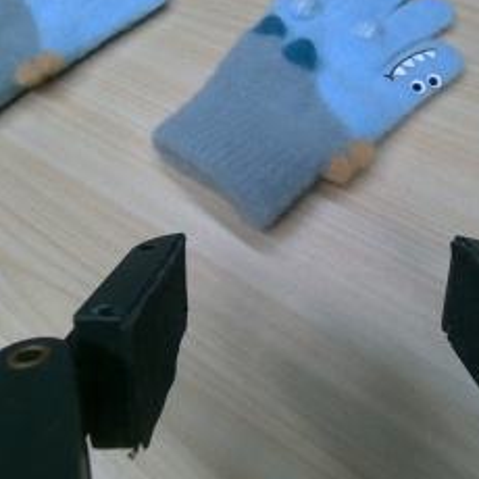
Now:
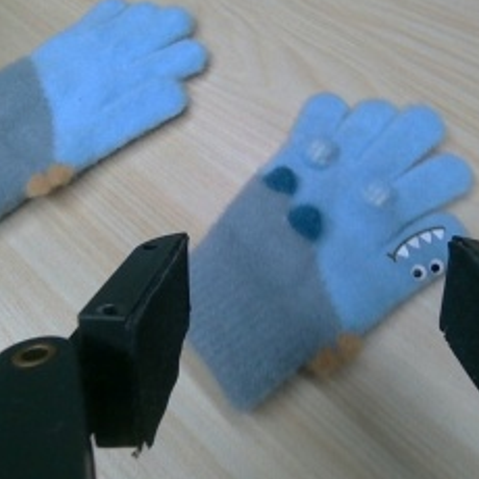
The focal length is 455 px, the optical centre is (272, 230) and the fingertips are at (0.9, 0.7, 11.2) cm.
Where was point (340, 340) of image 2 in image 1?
[352, 146]
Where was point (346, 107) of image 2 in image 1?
out of view
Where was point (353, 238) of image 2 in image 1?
[348, 66]
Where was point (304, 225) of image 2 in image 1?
[299, 54]
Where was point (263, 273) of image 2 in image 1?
[265, 101]
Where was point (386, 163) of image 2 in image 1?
[369, 8]
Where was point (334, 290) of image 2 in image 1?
[338, 107]
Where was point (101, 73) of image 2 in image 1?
out of view
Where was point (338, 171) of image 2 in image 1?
[324, 19]
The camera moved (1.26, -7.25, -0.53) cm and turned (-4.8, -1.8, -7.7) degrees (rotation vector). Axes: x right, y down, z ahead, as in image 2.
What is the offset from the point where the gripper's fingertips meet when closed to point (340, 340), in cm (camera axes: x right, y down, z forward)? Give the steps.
Match in image 1: (352, 146)
Lens distortion: small
Without the rotation = (352, 146) rotated by (4.8, 1.8, 7.7) degrees = (382, 118)
Disparity in y = 118 - 340 = -222 px
Pixels from centre = 118 - 230 = -112 px
Depth = (focal length * move down - pixels from centre * move ahead) / disparity = (455 * (-7.25) - (-112) * (-0.53)) / (-222) = (-3298.75 - 59.36) / (-222) = -3358.11 / (-222) = 15.1 cm
Right of the camera = (x - centre x) * depth / focal length = (340 - 272) * 15.1 / 455 = 2.3 cm
Down from the camera = (y - centre y) * depth / focal length = (340 - 230) * 15.1 / 455 = 3.7 cm
Offset = (right, down, depth) - fingertips = (2.3, 3.7, 15.1) - (0.9, 0.7, 11.2) = (1.4, 3.0, 3.9) cm
Between the fingers? no
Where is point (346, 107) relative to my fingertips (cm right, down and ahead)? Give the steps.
Match in image 1: out of view, so can't triangulate
Depth: about 20.0 cm
Right of the camera = (x - centre x) * depth / focal length = (346 - 272) * 20.0 / 455 = 3.3 cm
Down from the camera = (y - centre y) * depth / focal length = (107 - 230) * 20.0 / 455 = -5.4 cm
Offset = (right, down, depth) - fingertips = (3.3, -5.4, 20.0) - (0.9, 0.7, 11.2) = (2.4, -6.1, 8.8) cm
Between the fingers? no
